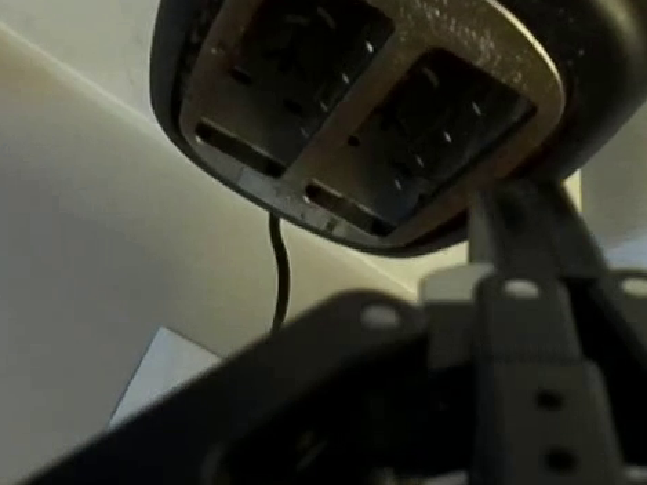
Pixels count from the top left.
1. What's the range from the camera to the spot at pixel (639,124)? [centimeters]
52.2 centimeters, roughly.
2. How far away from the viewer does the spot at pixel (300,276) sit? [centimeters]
Approximately 66.2 centimeters.
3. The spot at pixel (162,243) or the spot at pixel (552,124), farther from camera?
I think the spot at pixel (162,243).
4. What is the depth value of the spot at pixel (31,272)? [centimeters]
Approximately 59.1 centimeters.
